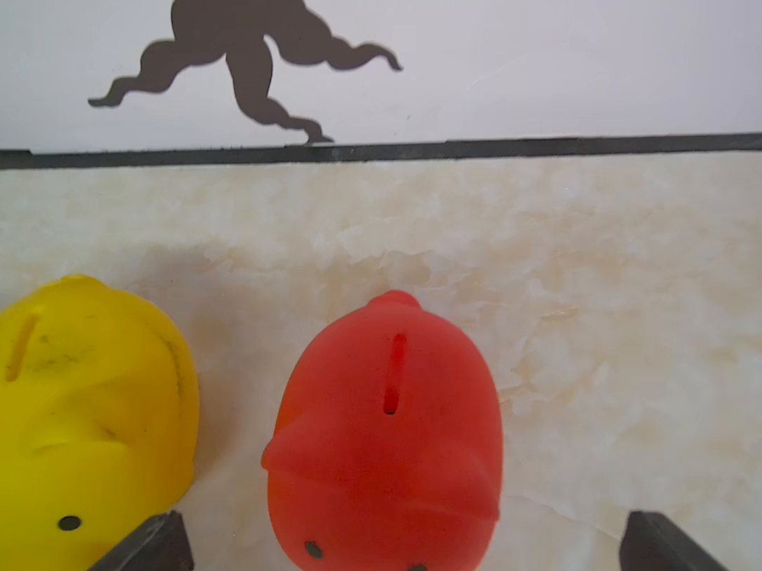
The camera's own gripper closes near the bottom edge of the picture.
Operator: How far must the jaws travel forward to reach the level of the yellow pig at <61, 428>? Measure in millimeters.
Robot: Close to 64 mm.
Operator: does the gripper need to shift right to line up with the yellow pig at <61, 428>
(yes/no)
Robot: no
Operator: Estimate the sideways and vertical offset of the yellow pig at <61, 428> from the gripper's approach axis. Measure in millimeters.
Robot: You'd move 119 mm left and 32 mm down.
